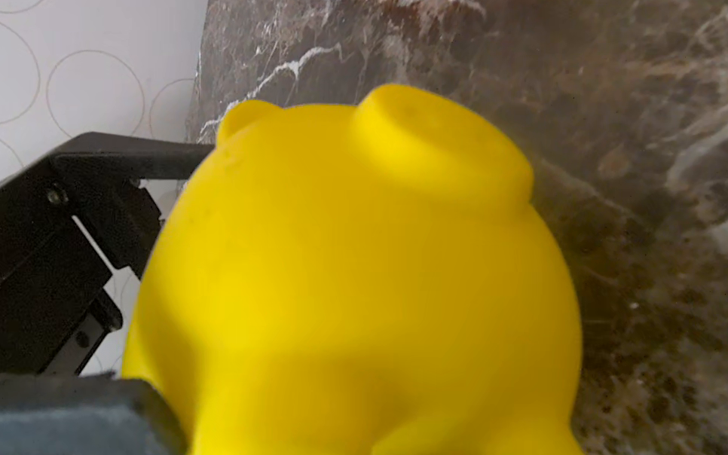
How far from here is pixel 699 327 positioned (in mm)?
108

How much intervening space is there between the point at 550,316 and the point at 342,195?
0.044 m

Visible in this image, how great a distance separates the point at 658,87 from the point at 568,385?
71 mm

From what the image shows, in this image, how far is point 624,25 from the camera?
13.3 cm

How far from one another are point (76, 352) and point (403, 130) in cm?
14.0

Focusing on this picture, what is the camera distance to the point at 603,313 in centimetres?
12.6

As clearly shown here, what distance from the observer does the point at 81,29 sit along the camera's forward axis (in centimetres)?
56.7

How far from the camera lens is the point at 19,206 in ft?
0.506

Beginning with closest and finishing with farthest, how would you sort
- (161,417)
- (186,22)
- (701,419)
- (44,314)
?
(161,417) → (701,419) → (44,314) → (186,22)

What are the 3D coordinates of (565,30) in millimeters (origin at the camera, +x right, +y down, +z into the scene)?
(57, -52, 148)

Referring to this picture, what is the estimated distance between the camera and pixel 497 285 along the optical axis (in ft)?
0.296

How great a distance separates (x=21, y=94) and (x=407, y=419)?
2.062 feet

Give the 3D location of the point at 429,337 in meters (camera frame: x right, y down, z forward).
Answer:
(0.011, 0.017, 0.085)

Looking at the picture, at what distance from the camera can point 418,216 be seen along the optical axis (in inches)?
3.55

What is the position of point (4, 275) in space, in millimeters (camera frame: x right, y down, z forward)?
(-106, 13, 143)

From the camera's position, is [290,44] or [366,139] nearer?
[366,139]

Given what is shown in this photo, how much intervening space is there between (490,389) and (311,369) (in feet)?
0.106

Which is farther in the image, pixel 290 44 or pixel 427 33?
pixel 290 44

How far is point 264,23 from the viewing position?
15.08 inches

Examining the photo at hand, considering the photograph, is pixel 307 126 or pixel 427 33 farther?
pixel 427 33

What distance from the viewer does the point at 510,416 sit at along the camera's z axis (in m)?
0.092

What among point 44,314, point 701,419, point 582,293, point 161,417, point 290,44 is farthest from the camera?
point 290,44

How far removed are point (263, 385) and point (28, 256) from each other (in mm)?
118
